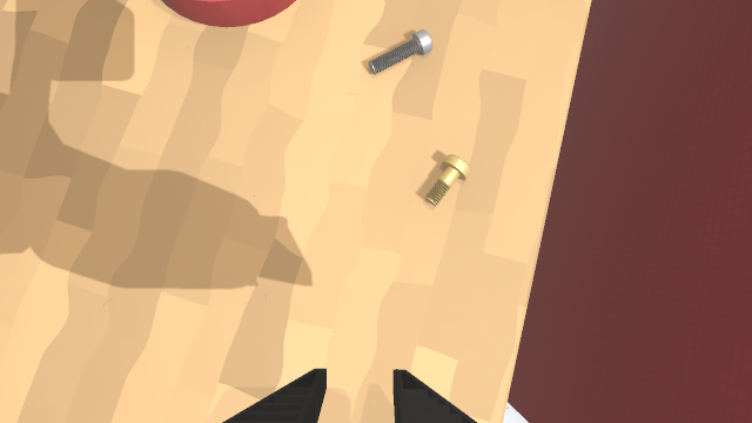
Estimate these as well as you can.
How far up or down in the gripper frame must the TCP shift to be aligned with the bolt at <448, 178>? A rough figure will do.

Should be 68 mm up.

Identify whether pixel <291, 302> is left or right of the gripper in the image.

It's left for pixel <291, 302>.

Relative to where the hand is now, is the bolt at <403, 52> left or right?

My answer: right.

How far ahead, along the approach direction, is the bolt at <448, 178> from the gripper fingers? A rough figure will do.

Approximately 84 mm.

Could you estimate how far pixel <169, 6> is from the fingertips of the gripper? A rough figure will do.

Looks like 228 mm.

